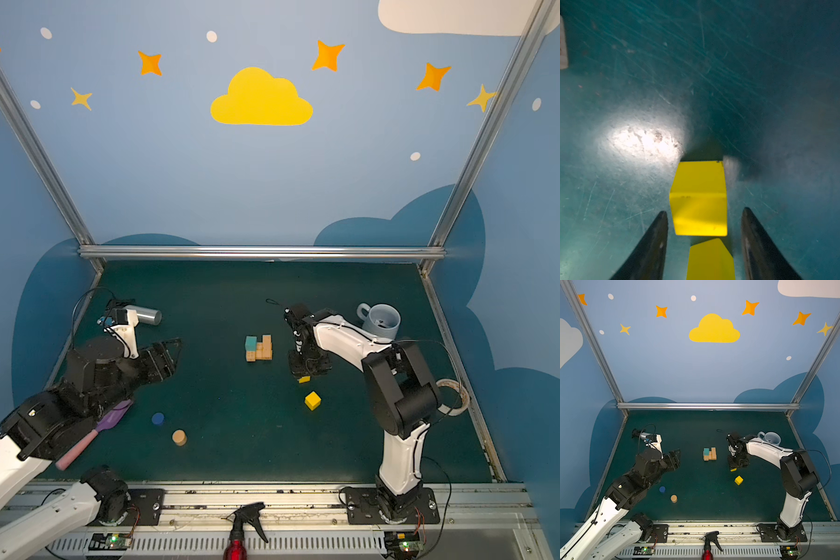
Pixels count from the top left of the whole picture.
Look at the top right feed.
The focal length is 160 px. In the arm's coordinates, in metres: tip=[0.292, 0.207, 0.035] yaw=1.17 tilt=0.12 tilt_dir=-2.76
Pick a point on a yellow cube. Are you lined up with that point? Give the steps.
Yellow cube: at (699, 198)
Spot straight below the gripper: (698, 218)
Error right in the picture ≈ 0.000 m
Error up in the picture ≈ 0.020 m
Picture right, in the arm's axes = (cos(yaw), sin(yaw)) = (cos(1.17), sin(1.17)) = (0.390, 0.921)
Picture up, in the arm's axes = (-sin(yaw), cos(yaw)) = (-0.921, 0.390)
Move = error right × picture right + error up × picture up = 0.000 × (0.390, 0.921) + 0.020 × (-0.921, 0.390) = (-0.018, 0.008) m
Goal = tip + move = (0.292, 0.207) + (-0.018, 0.008) = (0.274, 0.215) m
Length of the move = √((-0.018)² + 0.008²) = 0.01970 m
Lined up (within 0.02 m)? 0.01970 < 0.02, so yes
